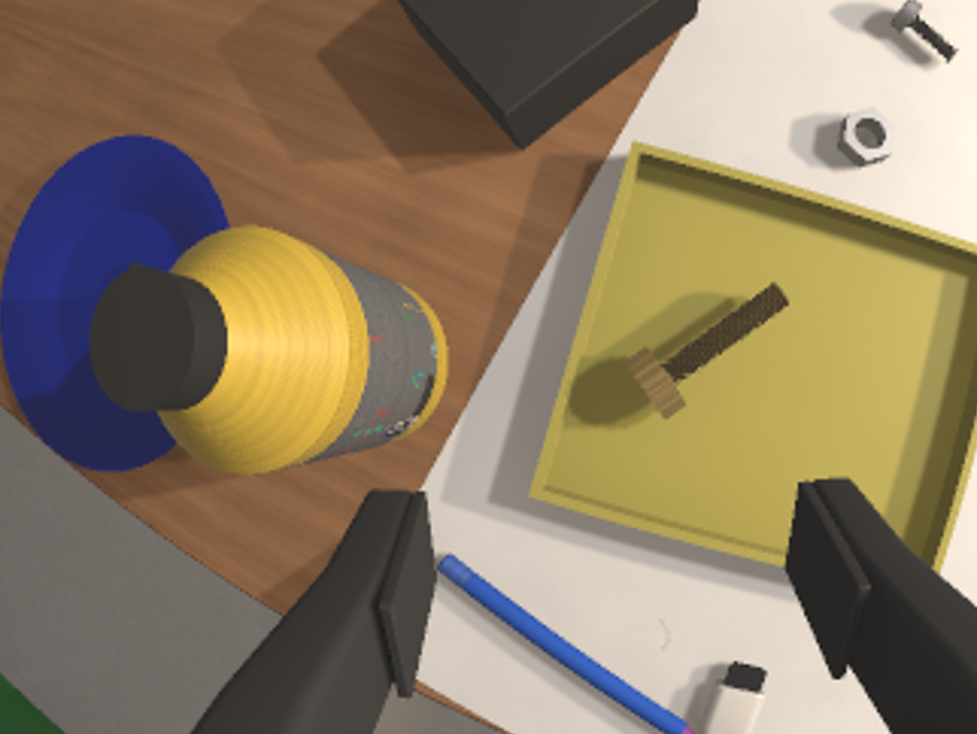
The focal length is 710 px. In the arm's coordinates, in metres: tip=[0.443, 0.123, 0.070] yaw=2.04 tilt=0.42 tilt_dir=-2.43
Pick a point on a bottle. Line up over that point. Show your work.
Bottle: pixel (268, 353)
Going straight down, the gripper lands at: (624, 466)
Offset right in the image ≈ -0.077 m
Offset up in the image ≈ 0.037 m
Image right, in the arm's axes = (cos(yaw), sin(yaw)) = (cos(2.04), sin(2.04)) = (-0.452, 0.892)
Image up, in the arm's axes = (-sin(yaw), cos(yaw)) = (-0.892, -0.452)
Move = offset right × image right + offset up × image up = -0.077 × (-0.452, 0.892) + 0.037 × (-0.892, -0.452) = (0.002, -0.085) m
Goal = tip + move = (0.443, 0.123) + (0.002, -0.085) = (0.445, 0.038) m
Distance to move = √(0.002² + (-0.085)²) = 0.085 m
Lined up already (within 0.02 m)? 0.085 ≥ 0.02, so no
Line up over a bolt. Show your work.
Bolt: pixel (720, 338)
Going straight down, the gripper lands at: (624, 466)
Offset right in the image ≈ 0.033 m
Offset up in the image ≈ 0.044 m
Image right, in the arm's axes = (cos(yaw), sin(yaw)) = (cos(2.04), sin(2.04)) = (-0.452, 0.892)
Image up, in the arm's axes = (-sin(yaw), cos(yaw)) = (-0.892, -0.452)
Move = offset right × image right + offset up × image up = 0.033 × (-0.452, 0.892) + 0.044 × (-0.892, -0.452) = (-0.054, 0.010) m
Goal = tip + move = (0.443, 0.123) + (-0.054, 0.010) = (0.389, 0.133) m
Distance to move = √((-0.054)² + 0.010²) = 0.055 m
Lined up already (within 0.02 m)? 0.055 ≥ 0.02, so no
